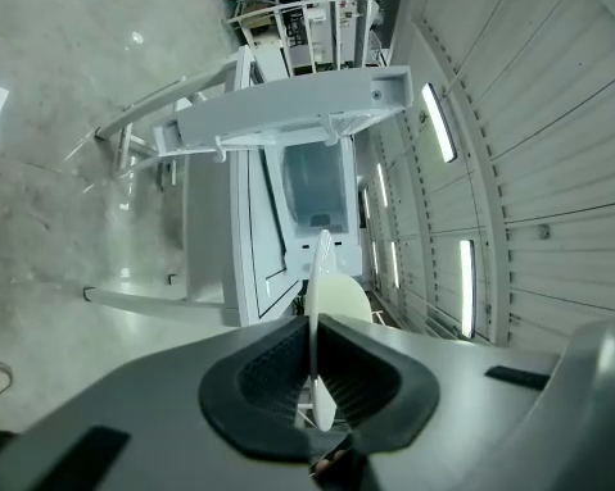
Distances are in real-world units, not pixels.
From the spot at pixel (356, 235) to the spot at pixel (475, 139) it is 2390 millimetres.
The depth at the spot at pixel (167, 296) is 998 millimetres.
Of the spot at pixel (467, 85) and the spot at pixel (339, 292), the one with the larger depth is the spot at pixel (467, 85).
